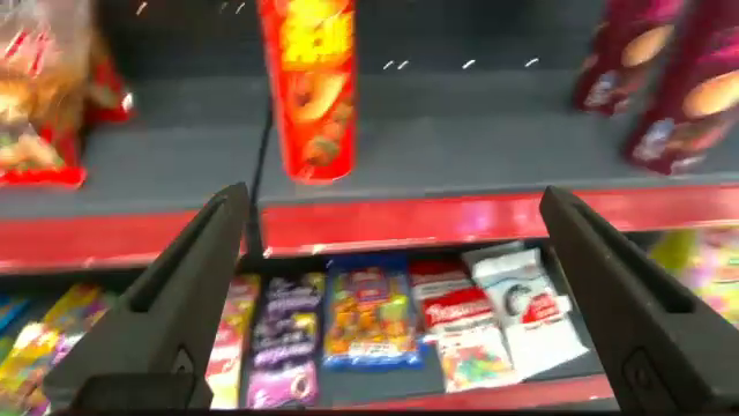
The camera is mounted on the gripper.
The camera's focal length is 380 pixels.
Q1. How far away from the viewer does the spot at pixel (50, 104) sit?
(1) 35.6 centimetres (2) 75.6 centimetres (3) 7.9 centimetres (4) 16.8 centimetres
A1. 1

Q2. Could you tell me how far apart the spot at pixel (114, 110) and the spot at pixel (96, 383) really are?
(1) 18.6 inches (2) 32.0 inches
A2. 1

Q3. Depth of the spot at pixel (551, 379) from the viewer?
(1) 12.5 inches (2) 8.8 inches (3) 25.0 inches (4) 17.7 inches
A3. 3

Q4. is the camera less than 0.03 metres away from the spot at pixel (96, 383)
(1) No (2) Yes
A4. 1

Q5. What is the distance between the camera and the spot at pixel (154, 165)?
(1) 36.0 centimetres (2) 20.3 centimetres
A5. 1

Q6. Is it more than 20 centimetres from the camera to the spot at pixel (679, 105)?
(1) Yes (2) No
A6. 1

